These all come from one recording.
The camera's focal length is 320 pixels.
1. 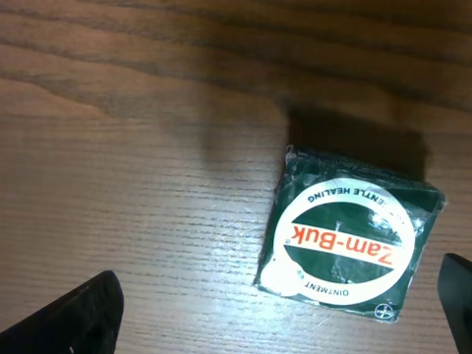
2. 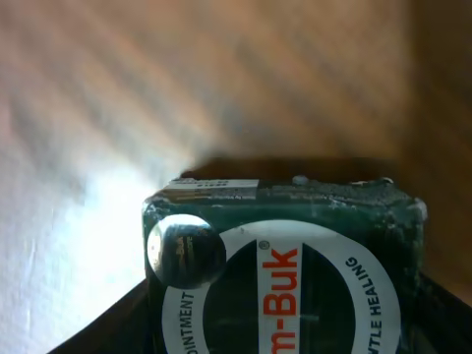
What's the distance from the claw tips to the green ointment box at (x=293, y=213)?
About 42 millimetres from the green ointment box at (x=293, y=213).
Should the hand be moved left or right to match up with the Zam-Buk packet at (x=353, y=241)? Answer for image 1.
Right!
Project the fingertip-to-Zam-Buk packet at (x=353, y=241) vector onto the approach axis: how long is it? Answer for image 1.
Roughly 32 millimetres ahead of the tips.
